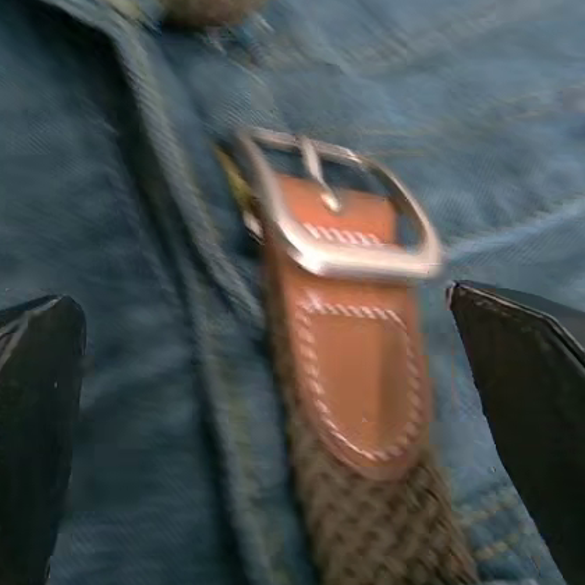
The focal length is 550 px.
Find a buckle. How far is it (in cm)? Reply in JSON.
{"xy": [357, 262], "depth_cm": 10.6}
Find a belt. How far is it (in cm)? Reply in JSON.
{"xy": [387, 538], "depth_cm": 8.7}
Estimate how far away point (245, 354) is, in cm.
10.8
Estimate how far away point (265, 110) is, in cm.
15.3
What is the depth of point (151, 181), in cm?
12.5
